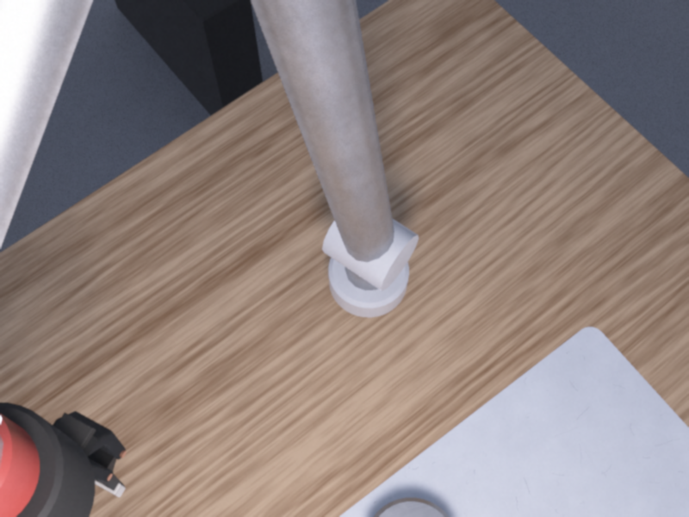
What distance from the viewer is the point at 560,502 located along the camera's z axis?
782mm

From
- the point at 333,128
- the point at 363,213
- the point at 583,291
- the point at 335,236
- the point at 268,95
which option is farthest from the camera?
the point at 268,95

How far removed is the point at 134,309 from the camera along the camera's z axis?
2.815 feet

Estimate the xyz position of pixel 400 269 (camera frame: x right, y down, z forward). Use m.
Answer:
(0.052, 0.010, 0.793)

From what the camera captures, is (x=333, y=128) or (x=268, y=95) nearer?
(x=333, y=128)

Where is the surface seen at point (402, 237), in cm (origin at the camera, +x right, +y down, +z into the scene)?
(5.2, -1.9, 75.6)

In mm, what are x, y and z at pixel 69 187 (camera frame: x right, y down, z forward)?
(-639, -165, 1964)

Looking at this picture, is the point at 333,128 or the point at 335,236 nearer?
the point at 333,128

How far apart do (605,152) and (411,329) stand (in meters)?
0.299

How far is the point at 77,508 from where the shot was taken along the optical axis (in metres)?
0.417

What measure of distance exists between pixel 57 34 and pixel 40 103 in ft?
0.070

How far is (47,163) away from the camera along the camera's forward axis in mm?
1990

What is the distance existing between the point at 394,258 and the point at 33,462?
42.1 centimetres

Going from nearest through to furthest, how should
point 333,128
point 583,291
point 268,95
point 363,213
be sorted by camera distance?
1. point 333,128
2. point 363,213
3. point 583,291
4. point 268,95

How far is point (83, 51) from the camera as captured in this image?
2118 mm

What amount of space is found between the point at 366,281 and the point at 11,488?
0.482 meters

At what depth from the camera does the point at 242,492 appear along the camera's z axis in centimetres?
78.6

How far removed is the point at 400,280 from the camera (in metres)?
0.833

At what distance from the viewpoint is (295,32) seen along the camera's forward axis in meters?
0.374

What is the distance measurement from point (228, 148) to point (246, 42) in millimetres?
902

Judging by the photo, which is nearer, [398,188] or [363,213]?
[363,213]

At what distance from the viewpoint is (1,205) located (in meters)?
0.248

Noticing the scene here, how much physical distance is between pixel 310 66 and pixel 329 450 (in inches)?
18.95
